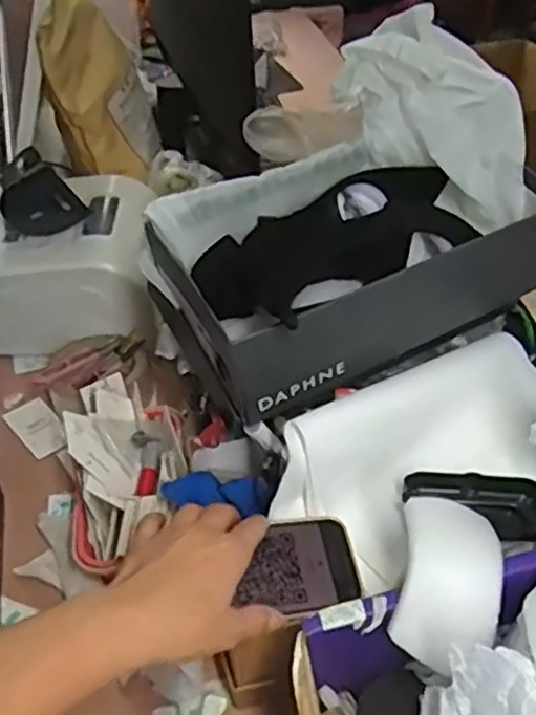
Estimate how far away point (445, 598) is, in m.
0.482
